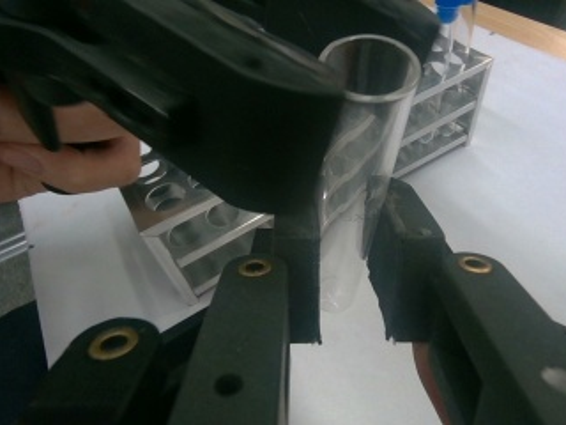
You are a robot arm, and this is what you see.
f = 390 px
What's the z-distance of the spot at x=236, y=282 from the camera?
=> about 7.1 cm
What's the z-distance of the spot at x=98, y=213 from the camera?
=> about 30.1 cm
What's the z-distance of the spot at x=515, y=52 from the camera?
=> about 38.0 cm
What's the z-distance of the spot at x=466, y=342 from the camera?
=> about 6.0 cm
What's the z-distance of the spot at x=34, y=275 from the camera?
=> about 27.0 cm
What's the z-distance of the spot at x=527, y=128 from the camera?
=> about 30.0 cm
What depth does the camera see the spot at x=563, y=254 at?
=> about 22.1 cm
